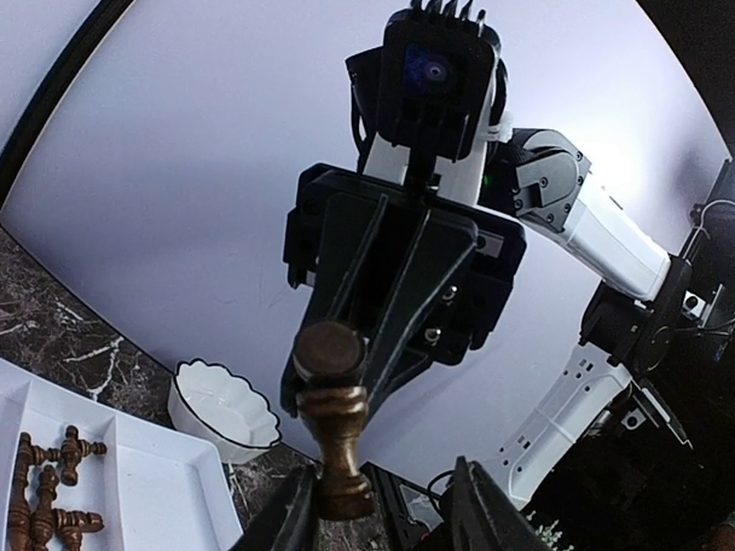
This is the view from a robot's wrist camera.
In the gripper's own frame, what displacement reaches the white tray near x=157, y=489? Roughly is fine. Left by 19cm / down by 21cm / forward by 12cm
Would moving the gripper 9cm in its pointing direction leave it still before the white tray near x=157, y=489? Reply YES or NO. YES
